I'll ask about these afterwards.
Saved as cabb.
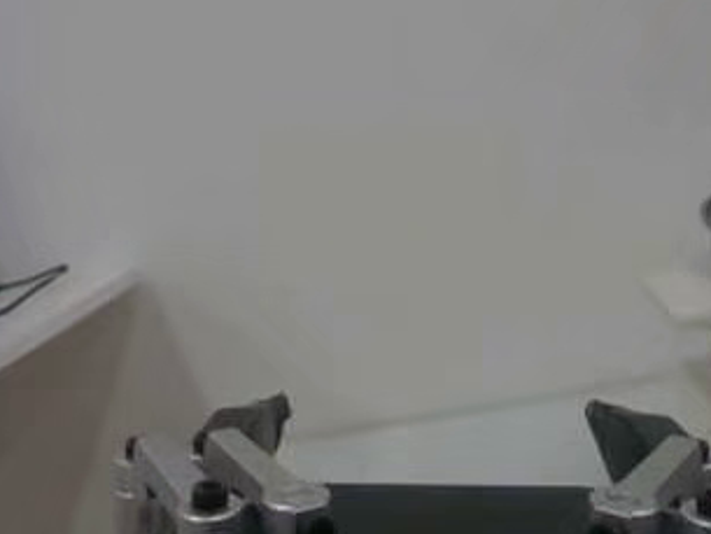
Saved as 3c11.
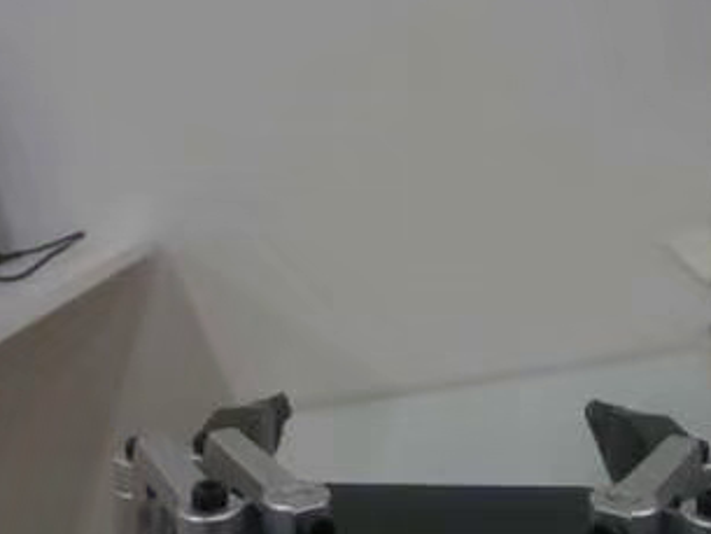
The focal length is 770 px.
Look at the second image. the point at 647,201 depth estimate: 26.5 inches
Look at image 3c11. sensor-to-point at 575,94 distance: 26.1 inches
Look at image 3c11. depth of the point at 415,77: 27.2 inches
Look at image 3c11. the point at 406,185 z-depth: 28.3 inches
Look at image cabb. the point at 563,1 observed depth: 25.6 inches
